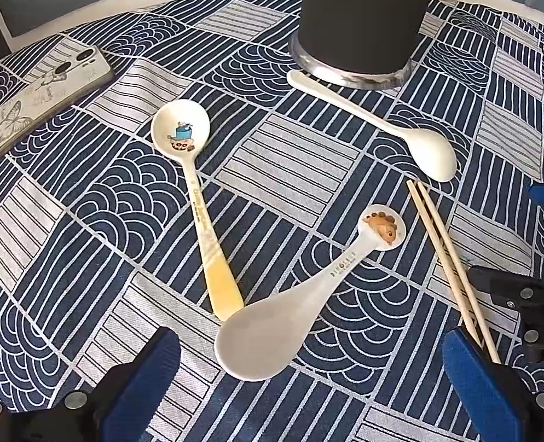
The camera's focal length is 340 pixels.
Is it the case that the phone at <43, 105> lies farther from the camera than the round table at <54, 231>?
yes
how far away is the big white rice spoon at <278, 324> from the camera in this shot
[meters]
0.161 meters
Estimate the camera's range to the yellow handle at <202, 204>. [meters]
0.196 meters
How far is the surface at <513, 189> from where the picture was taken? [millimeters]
221 millimeters
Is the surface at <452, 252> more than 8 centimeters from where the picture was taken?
yes
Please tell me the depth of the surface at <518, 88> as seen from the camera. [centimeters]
29.1 centimeters
